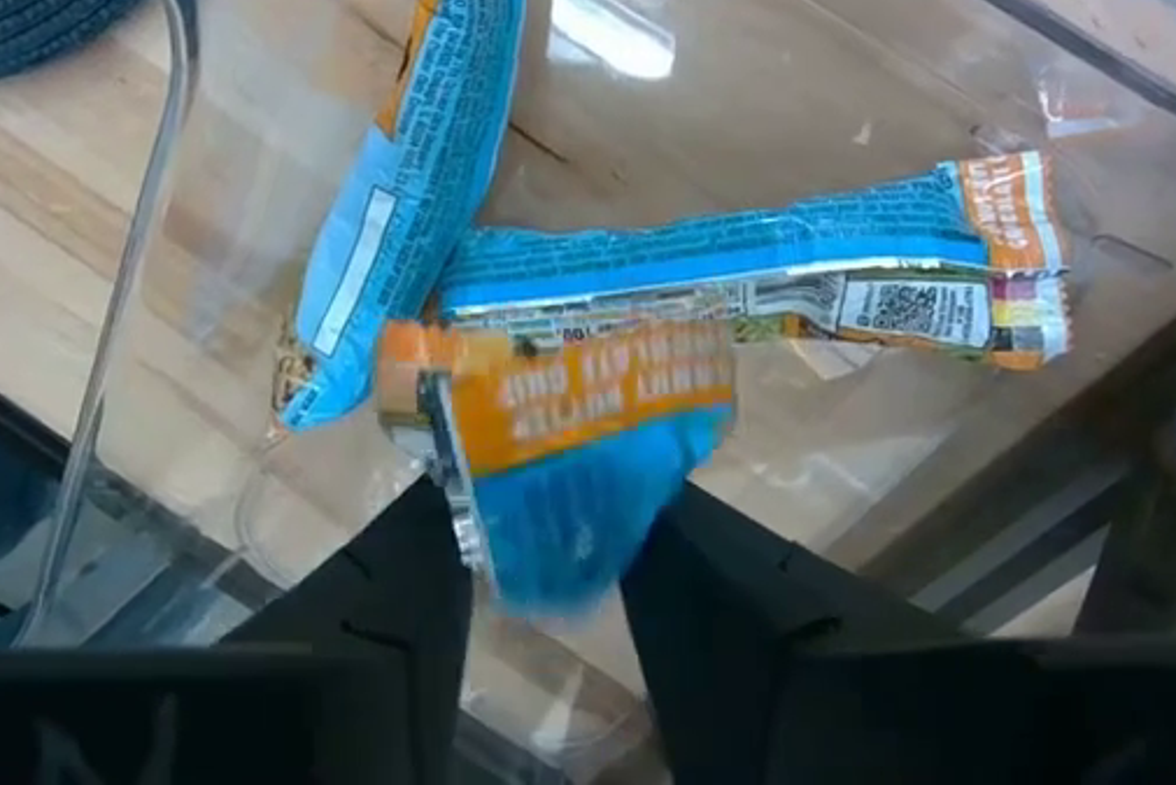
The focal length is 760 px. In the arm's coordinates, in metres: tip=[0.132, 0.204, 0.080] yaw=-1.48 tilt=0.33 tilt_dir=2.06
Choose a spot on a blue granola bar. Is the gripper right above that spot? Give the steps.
Blue granola bar: pixel (564, 448)
Where the gripper would land: (620, 323)
Offset right in the image ≈ 0.004 m
Offset up in the image ≈ 0.021 m, after correcting for the viewing angle (in raw pixels, the point is below the landing spot)
Image right, in the arm's axes = (cos(yaw), sin(yaw)) = (cos(-1.48), sin(-1.48)) = (0.091, -0.996)
Image up, in the arm's axes = (-sin(yaw), cos(yaw)) = (0.996, 0.091)
Move = offset right × image right + offset up × image up = 0.004 × (0.091, -0.996) + 0.021 × (0.996, 0.091) = (0.021, -0.002) m
New position = tip + move = (0.132, 0.204) + (0.021, -0.002) = (0.153, 0.202) m
Length of the move = √(0.021² + (-0.002)²) = 0.021 m
Lined up (within 0.02 m)? 0.021 ≥ 0.02, so no
